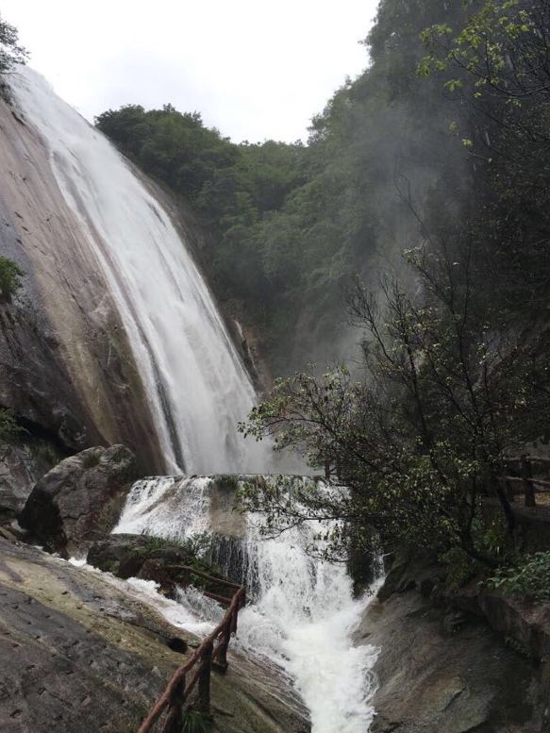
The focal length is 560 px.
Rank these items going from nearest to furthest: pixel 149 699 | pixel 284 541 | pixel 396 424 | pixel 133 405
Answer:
pixel 149 699 → pixel 396 424 → pixel 284 541 → pixel 133 405

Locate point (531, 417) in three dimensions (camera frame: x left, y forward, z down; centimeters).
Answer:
(-401, 871, 80)

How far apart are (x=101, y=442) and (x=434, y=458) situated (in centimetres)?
1093

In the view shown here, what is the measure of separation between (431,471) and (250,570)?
19.6ft

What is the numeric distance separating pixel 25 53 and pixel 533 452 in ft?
83.5

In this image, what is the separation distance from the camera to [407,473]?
6.49 metres

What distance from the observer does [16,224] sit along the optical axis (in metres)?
17.5

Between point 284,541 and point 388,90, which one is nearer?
point 284,541

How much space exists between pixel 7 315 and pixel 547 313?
44.0 feet

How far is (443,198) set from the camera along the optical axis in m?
17.9

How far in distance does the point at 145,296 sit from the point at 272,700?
56.9ft

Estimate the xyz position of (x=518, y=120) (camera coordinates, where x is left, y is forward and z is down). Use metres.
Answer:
(-4.38, 10.07, -4.43)

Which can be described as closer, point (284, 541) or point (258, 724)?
point (258, 724)

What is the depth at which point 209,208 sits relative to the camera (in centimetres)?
3523

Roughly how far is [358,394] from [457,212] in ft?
39.1

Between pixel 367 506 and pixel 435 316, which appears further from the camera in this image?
pixel 435 316

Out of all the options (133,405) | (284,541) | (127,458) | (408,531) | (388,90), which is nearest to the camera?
(408,531)

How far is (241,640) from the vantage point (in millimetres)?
8765

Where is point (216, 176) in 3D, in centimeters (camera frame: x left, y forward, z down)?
(377, 3591, -1222)

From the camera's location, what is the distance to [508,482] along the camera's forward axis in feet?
30.3

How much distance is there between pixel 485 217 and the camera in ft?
43.4

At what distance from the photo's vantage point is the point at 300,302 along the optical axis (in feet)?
98.5

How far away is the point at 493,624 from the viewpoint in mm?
6624
